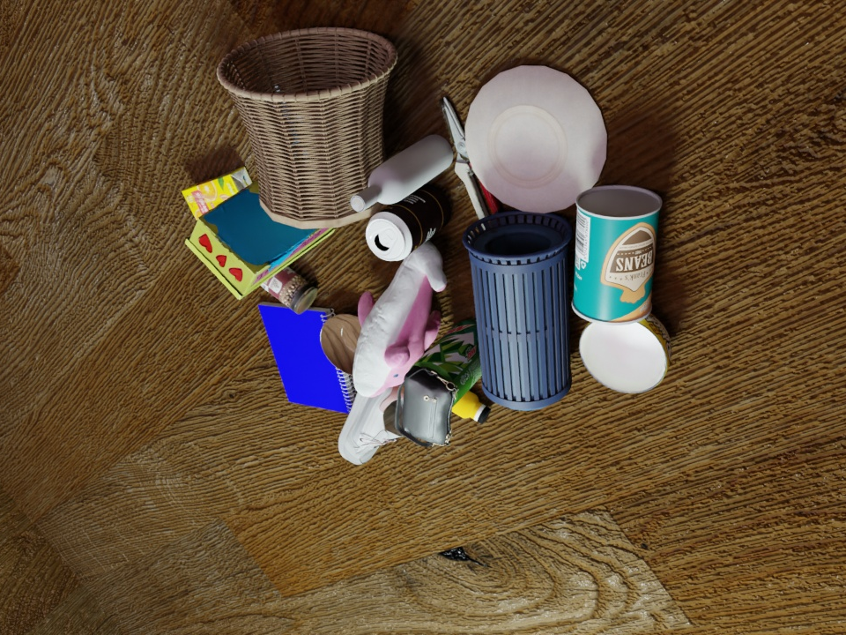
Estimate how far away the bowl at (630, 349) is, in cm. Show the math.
Opposite edges: (579, 351), (670, 351)
Actual size ≈ 12.0 cm
Size in pixels = 670 - 579 = 91 px
Focal length ≈ 810 px
Distance = focal length · actual size / size in pixels = 810 · 12.0 / 91 = 106.8 cm
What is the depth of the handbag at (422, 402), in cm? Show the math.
Opposite edges: (425, 368), (425, 447)
Actual size ≈ 11.0 cm
Size in pixels = 447 - 368 = 79 px
Distance = focal length · actual size / size in pixels = 810 · 11.0 / 79 = 112.8 cm
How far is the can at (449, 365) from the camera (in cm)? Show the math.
Opposite edges: (474, 319), (426, 369)
Actual size ≈ 10.1 cm
Size in pixels = √((474 - 426)² + (369 - 319)²) = 69 px
Distance = focal length · actual size / size in pixels = 810 · 10.1 / 69 = 118.6 cm
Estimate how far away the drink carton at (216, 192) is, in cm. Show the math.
Opposite edges: (187, 205), (249, 175)
Actual size ≈ 11.6 cm
Size in pixels = √((249 - 187)² + (205 - 175)²) = 69 px
Distance = focal length · actual size / size in pixels = 810 · 11.6 / 69 = 136.2 cm
